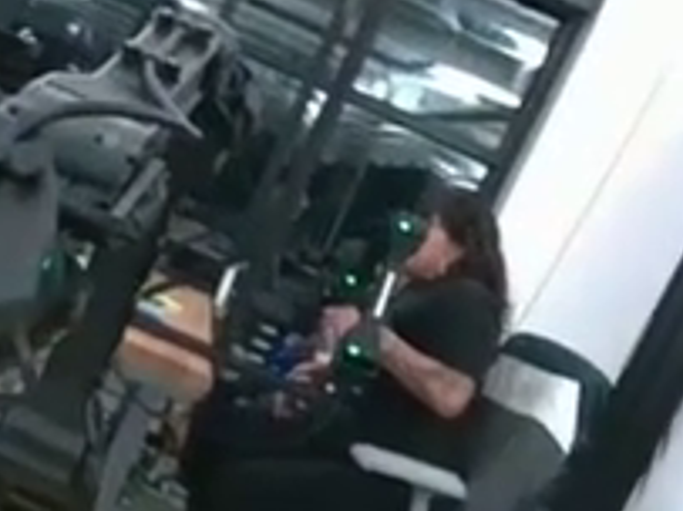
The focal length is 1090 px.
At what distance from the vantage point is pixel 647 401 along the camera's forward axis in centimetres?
78.1

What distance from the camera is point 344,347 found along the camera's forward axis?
267.2cm

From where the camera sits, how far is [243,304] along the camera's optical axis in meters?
2.730

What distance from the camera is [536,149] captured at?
5016mm

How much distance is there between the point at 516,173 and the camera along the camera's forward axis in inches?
198.48

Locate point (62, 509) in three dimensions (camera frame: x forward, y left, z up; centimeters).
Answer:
(72.5, 19.3, -17.5)

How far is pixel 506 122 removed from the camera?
5.083 m

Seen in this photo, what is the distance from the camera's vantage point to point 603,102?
193.04 inches

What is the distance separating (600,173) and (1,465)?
4335 millimetres

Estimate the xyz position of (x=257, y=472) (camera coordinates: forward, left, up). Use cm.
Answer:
(264.2, 20.7, -52.9)

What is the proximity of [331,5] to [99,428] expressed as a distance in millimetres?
4381

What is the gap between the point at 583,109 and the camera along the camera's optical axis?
4956 mm

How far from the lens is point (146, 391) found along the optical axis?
2005 millimetres

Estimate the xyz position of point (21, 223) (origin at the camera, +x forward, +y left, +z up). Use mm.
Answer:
(402, 120, 13)
